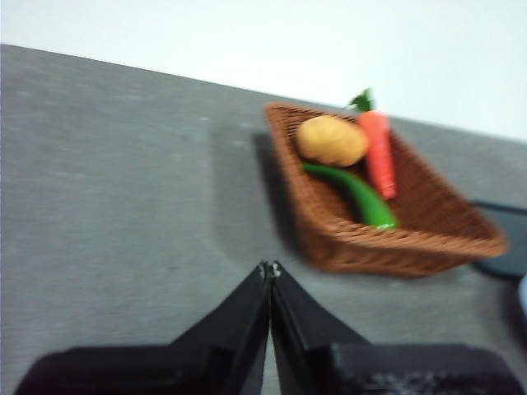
<question>Which sideways direction should the gripper take to stay clear of the wicker basket seen at (431, 248)?</question>
<answer>Left.</answer>
<question>is the wicker basket seen at (431, 248) closer to the camera than the yellow-orange rounded fruit seen at (333, 141) or farther? one word please</question>
<answer>Closer.</answer>
<question>The pepper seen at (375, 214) is the goal: which vertical direction on screen gets the yellow-orange rounded fruit seen at (333, 141) there?</question>
<answer>Down.</answer>
